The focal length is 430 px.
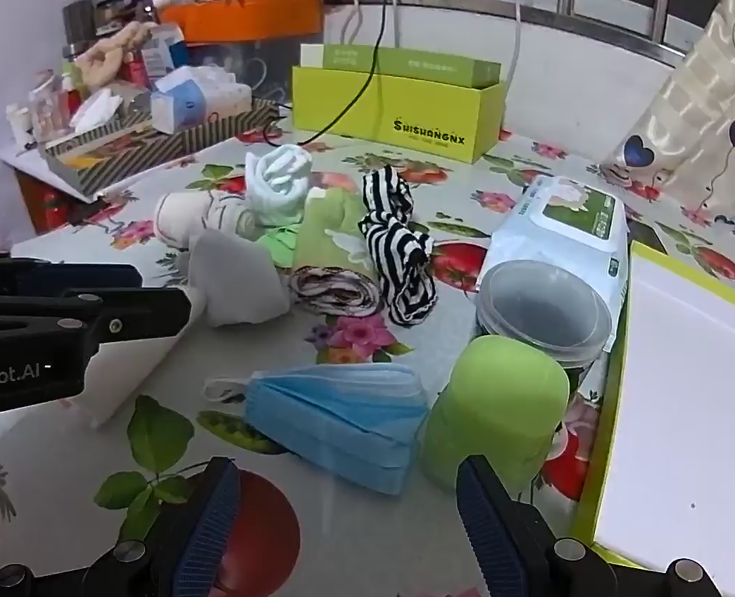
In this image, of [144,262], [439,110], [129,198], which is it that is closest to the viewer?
[144,262]

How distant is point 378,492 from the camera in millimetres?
180

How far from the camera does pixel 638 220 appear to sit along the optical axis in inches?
17.46

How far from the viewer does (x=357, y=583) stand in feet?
0.479

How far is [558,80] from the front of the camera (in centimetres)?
54.3

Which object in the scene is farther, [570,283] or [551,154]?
[551,154]

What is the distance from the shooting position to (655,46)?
1.406 feet

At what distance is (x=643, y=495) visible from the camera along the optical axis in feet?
0.568

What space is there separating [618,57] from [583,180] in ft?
0.664

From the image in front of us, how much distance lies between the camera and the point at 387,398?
0.573 ft

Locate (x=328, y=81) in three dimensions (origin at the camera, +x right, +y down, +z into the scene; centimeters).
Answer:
(-4.8, -29.5, 53.1)

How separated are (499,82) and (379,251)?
1.456ft

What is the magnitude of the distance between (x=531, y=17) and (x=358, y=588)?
699 mm

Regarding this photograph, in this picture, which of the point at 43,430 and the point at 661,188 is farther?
the point at 661,188

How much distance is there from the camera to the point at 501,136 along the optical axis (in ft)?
2.025

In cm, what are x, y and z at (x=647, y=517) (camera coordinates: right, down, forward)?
(14.3, 10.3, 16.3)

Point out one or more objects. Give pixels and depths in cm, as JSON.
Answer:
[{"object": "lime box", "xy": [396, 113], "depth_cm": 51.7}, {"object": "blue face mask", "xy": [340, 416], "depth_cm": 17.9}, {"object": "lidded plastic jar", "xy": [551, 303], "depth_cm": 21.0}]

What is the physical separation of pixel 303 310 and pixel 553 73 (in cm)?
54.1
